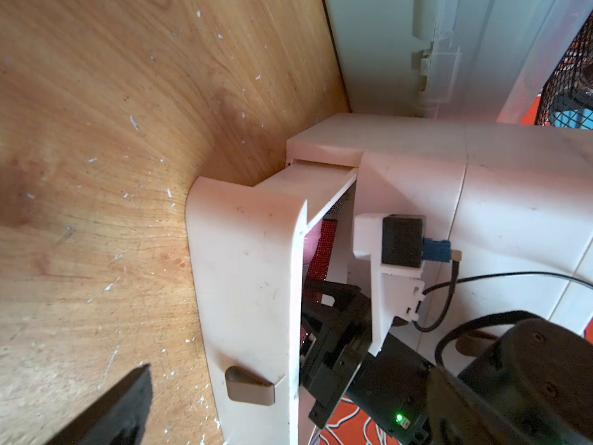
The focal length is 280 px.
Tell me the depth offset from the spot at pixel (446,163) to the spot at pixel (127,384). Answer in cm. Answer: -13.2cm.
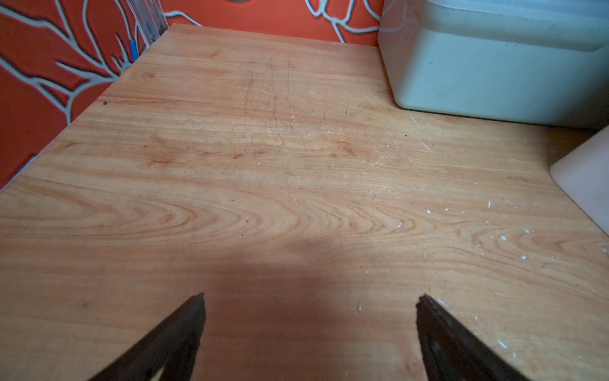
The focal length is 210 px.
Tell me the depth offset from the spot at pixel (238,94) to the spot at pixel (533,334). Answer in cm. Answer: -13.0cm.
